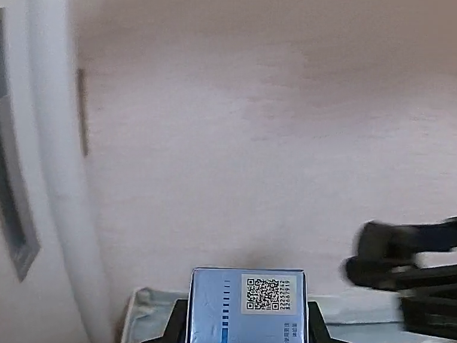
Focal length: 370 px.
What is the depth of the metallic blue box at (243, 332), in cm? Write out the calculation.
Physical span ≈ 3.4 cm
Edges: (187, 331), (307, 334)
Apparent span = √((307 − 187)² + (334 − 331)²) = 120 px
Distance from the camera = focal length × physical span / apparent span = 370 × 3.4 / 120 = 10.5 cm
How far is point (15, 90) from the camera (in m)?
0.225
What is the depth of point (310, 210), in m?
0.398
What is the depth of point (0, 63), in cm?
19.8
